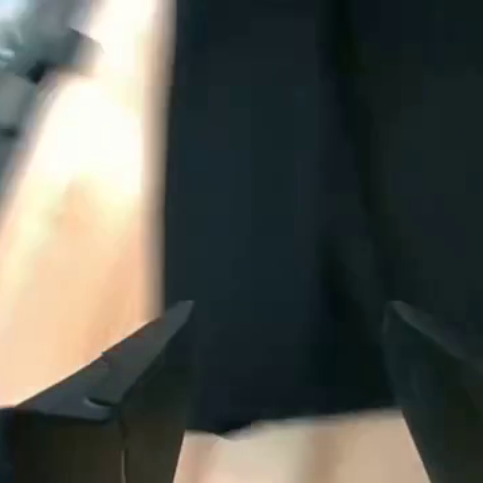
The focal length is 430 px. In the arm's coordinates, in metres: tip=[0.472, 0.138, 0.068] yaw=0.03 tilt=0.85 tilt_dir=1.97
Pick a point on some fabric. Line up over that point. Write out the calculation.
Fabric: at (425, 145)
Where the gripper would land: (342, 354)
Offset right in the picture ≈ 0.040 m
Offset up in the picture ≈ 0.079 m
Picture right, in the arm's axes = (cos(yaw), sin(yaw)) = (cos(0.03), sin(0.03)) = (1.000, 0.030)
Picture up, in the arm's axes = (-sin(yaw), cos(yaw)) = (-0.030, 1.000)
Move = offset right × picture right + offset up × picture up = 0.040 × (1.000, 0.030) + 0.079 × (-0.030, 1.000) = (0.038, 0.080) m
Target = tip + move = (0.472, 0.138) + (0.038, 0.080) = (0.510, 0.218) m
Length of the move = √(0.038² + 0.080²) = 0.089 m
Lined up already (within 0.02 m)? 0.089 ≥ 0.02, so no
